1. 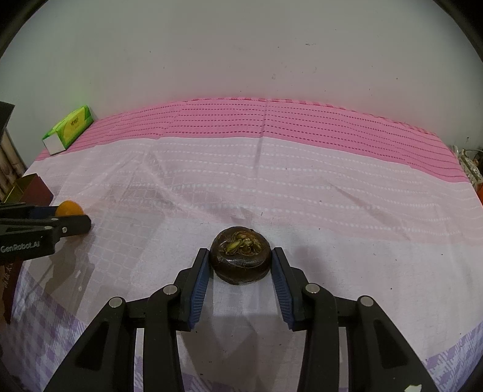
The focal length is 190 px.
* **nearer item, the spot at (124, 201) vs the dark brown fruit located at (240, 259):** The dark brown fruit located at (240, 259).
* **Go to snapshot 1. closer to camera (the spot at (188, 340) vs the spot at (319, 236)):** The spot at (188, 340).
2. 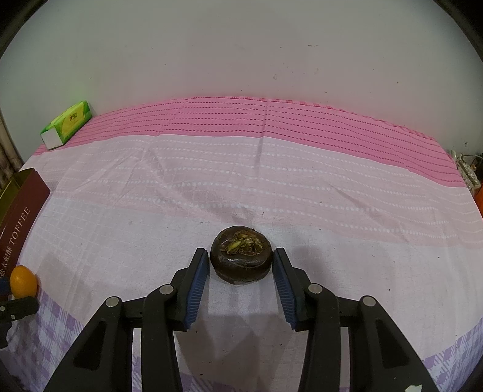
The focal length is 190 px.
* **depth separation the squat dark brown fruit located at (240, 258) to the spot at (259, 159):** 9.0 cm.
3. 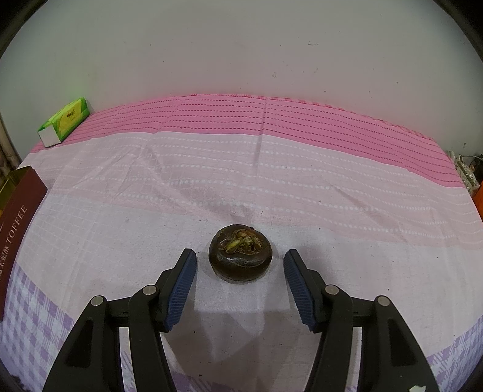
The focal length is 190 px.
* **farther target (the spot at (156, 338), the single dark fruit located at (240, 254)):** The single dark fruit located at (240, 254).
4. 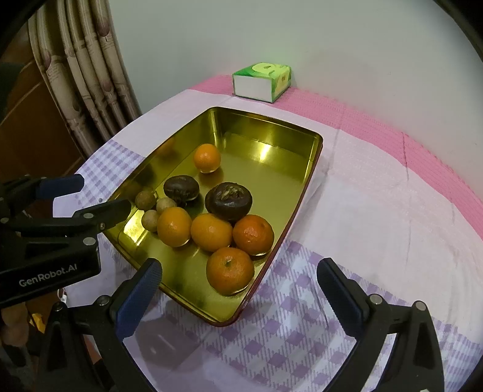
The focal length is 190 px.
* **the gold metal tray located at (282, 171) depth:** 24.0 cm.
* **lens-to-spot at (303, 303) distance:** 14.5 cm.
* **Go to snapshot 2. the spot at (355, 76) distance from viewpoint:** 24.8 cm.
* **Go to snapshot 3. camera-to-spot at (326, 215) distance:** 14.2 cm.
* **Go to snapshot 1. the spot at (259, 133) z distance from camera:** 23.1 cm.
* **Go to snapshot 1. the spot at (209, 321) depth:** 9.4 cm.
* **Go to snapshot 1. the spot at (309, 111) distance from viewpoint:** 27.6 cm.
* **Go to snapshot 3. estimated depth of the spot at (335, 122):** 25.7 cm.
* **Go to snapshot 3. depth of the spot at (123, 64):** 26.7 cm.
